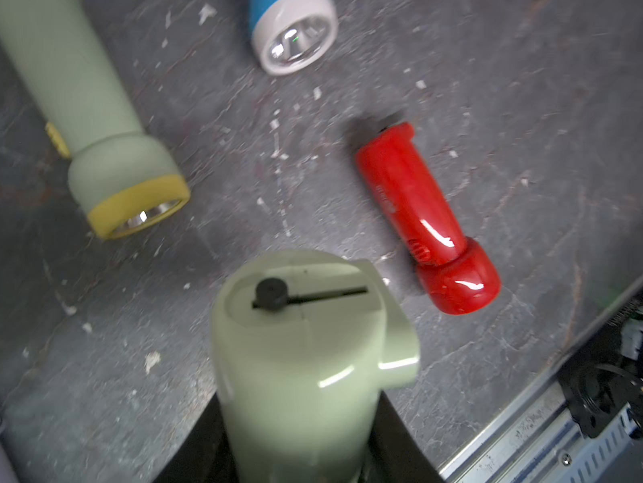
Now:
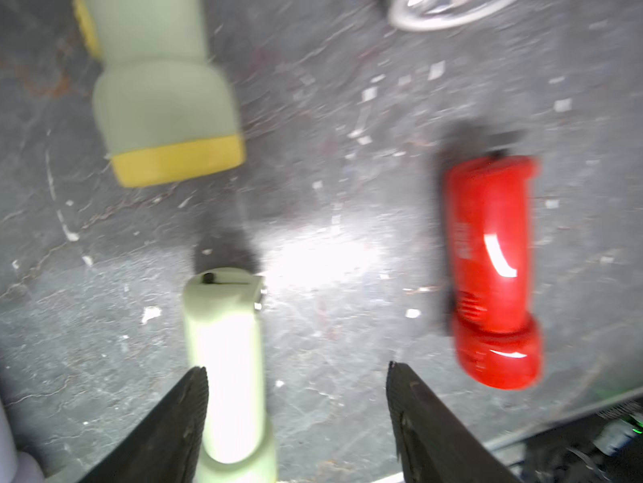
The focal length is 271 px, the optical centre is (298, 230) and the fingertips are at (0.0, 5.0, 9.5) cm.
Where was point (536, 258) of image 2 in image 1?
[466, 199]
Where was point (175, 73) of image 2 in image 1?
[120, 144]
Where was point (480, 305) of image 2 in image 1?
[422, 244]
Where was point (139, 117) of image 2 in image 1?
[103, 180]
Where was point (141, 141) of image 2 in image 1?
[108, 196]
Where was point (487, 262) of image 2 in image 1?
[408, 207]
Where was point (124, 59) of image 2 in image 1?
[83, 147]
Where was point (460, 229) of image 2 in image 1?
[379, 191]
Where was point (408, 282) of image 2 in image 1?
[368, 255]
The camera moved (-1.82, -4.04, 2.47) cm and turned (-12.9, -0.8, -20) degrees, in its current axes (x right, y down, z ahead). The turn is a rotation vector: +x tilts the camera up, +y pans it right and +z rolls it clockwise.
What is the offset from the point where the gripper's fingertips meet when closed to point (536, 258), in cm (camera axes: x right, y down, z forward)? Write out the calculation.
Match in image 1: (466, 199)
Lens distortion: small, but non-square pixels can throw off triangulation
Depth ≈ 18.7 cm
Right of the camera ≈ 16.5 cm
Down from the camera ≈ 1.8 cm
From the fingertips = (right, down, depth) - fingertips = (16.5, 1.8, 18.7) - (0.0, 5.0, 9.5) = (16.5, -3.2, 9.2) cm
Between the fingers? no
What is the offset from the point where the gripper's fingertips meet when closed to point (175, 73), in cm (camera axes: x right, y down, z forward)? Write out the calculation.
Match in image 1: (120, 144)
Lens distortion: small
Without the rotation = (120, 144) rotated by (12.9, 0.8, 20) degrees = (158, 7)
Parallax in y = 7 - 73 = -66 px
Pixels from centre = 7 - 230 = -223 px
Depth = (focal length * move down - pixels from centre * move ahead) / parallax = (271 * (-4.04) - (-223) * 2.47) / (-66) = (-1094.84 - (-550.81)) / (-66) = -544.03 / (-66) = 8.2 cm
Right of the camera ≈ -3.7 cm
Down from the camera ≈ -4.4 cm
From the fingertips = (right, down, depth) - fingertips = (-3.7, -4.4, 8.2) - (0.0, 5.0, 9.5) = (-3.7, -9.4, -1.3) cm
Between the fingers? no
